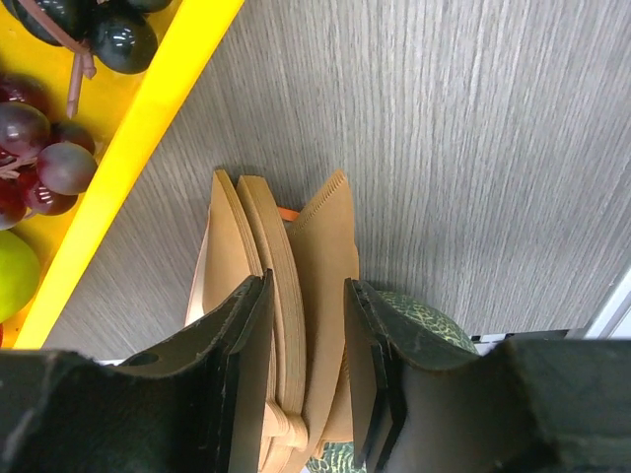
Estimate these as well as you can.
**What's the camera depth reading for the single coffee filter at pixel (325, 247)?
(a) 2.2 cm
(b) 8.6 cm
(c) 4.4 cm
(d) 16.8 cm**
d

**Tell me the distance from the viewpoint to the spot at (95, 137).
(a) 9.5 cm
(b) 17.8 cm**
b

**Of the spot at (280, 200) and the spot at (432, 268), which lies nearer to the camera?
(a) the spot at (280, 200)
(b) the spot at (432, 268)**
a

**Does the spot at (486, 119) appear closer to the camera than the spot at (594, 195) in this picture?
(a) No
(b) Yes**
b

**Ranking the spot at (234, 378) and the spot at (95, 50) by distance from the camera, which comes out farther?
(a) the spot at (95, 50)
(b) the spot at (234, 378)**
a

